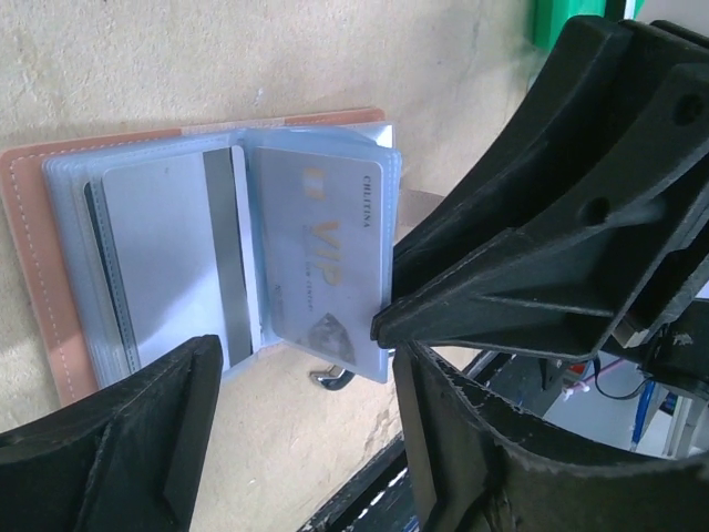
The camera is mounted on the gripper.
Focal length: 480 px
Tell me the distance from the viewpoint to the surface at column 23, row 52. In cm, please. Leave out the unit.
13
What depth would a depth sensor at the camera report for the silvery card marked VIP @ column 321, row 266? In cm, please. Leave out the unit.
18
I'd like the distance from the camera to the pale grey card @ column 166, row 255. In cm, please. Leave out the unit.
15
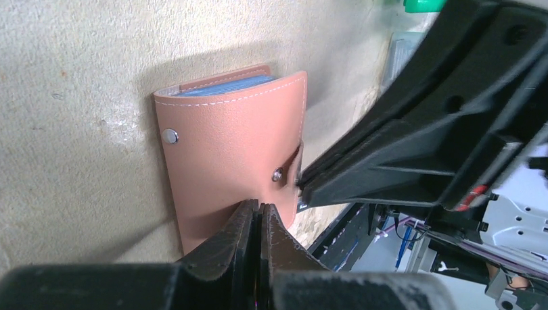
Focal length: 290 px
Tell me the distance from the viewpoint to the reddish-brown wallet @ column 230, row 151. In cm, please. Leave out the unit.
13
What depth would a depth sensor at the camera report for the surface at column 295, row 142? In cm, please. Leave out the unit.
16
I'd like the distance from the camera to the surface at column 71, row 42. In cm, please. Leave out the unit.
9
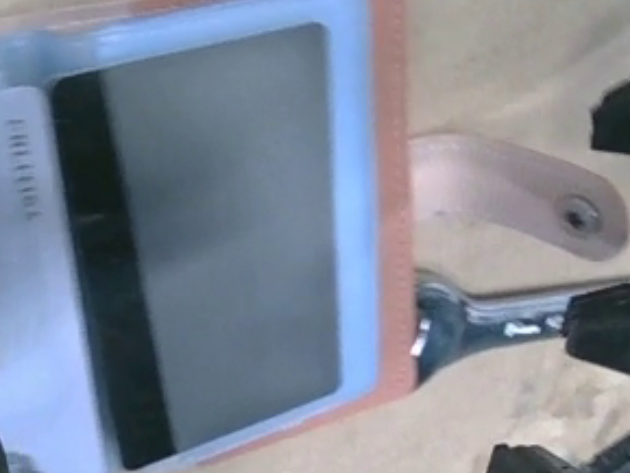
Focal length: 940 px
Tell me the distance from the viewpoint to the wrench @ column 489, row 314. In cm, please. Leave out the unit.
25
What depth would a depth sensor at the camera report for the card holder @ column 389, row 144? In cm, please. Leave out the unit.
20
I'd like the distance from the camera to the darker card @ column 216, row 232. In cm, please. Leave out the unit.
18
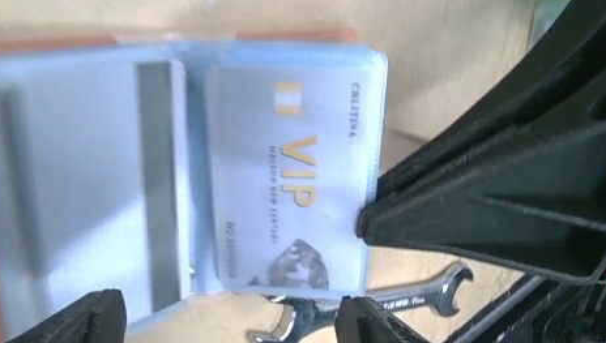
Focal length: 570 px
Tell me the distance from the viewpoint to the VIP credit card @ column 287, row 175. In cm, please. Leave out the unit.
19
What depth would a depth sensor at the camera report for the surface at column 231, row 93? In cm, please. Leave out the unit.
18
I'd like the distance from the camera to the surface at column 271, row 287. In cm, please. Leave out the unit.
21
